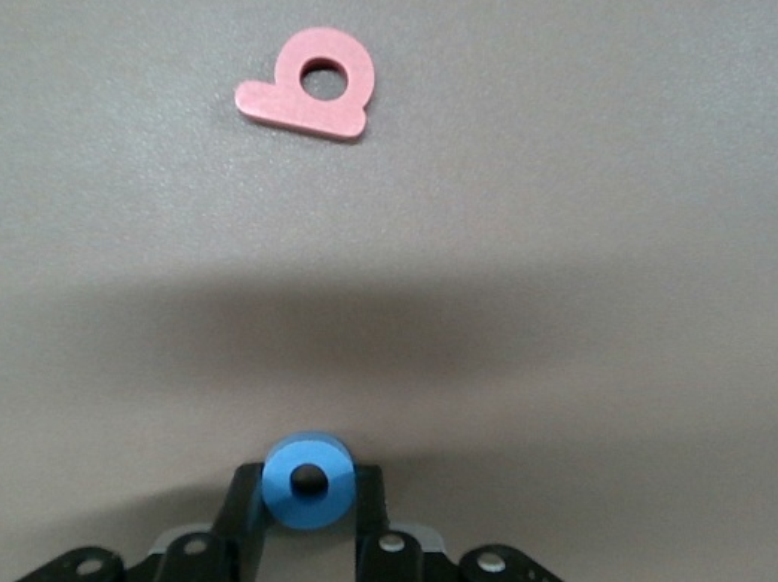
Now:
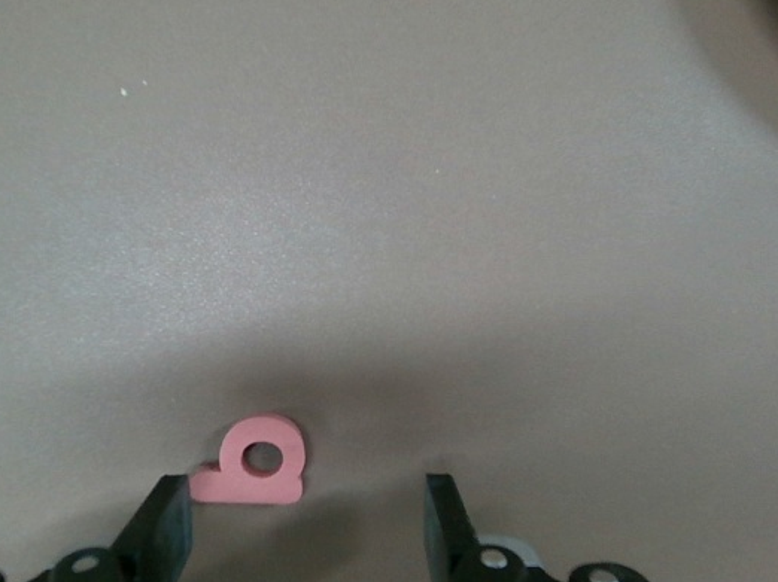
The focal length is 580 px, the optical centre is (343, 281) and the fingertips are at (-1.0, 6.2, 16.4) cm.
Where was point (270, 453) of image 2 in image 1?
[333, 82]
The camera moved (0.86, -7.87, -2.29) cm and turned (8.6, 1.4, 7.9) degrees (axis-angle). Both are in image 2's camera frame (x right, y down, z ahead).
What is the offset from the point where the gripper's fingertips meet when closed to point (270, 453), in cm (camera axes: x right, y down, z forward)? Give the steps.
Match in image 1: (333, 82)
Lens distortion: small
Without the rotation = (333, 82) rotated by (-8.6, -1.4, -7.9) degrees = (299, 179)
Disparity in y = 179 - 453 = -274 px
Pixels from centre = 179 - 281 = -102 px
Depth = (focal length * move down - pixels from centre * move ahead) / disparity = (580 * (-7.87) - (-102) * (-2.29)) / (-274) = (-4564.6 - 233.58) / (-274) = -4798.18 / (-274) = 17.5 cm
Right of the camera = (x - centre x) * depth / focal length = (270 - 343) * 17.5 / 580 = -2.2 cm
Down from the camera = (y - centre y) * depth / focal length = (453 - 281) * 17.5 / 580 = 5.2 cm
From the fingertips = (right, down, depth) - fingertips = (-2.2, 5.2, 17.5) - (-1.0, 6.2, 16.4) = (-1.2, -1.0, 1.1) cm
Would closing now pinch that exact spot? maybe
